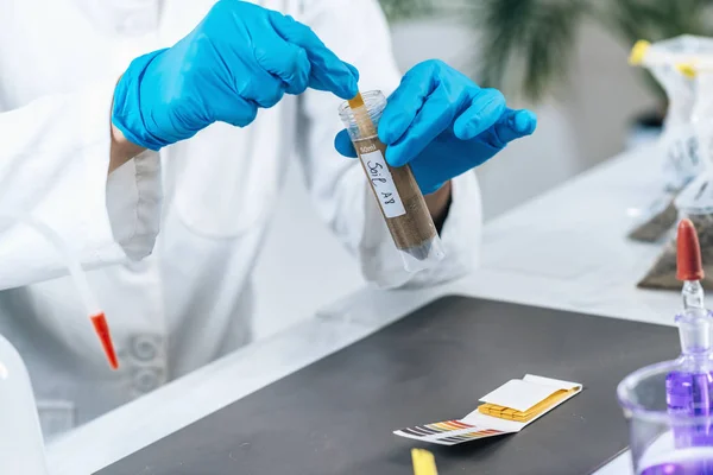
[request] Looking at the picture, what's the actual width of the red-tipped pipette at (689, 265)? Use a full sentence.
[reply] The width across the red-tipped pipette at (689, 265) works out to 1.5 centimetres.
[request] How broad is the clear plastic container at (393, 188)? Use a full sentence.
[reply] From the image, the width of the clear plastic container at (393, 188) is estimated at 2.7 centimetres.
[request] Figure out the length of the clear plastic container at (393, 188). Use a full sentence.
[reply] Based on the photo, the length of the clear plastic container at (393, 188) is estimated at 11.8 centimetres.
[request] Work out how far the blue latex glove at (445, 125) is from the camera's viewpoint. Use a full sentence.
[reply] From the look of it, the blue latex glove at (445, 125) is 102.1 centimetres from the camera.
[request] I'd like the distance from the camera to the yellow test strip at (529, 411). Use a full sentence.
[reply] The distance from the camera to the yellow test strip at (529, 411) is 93.0 centimetres.
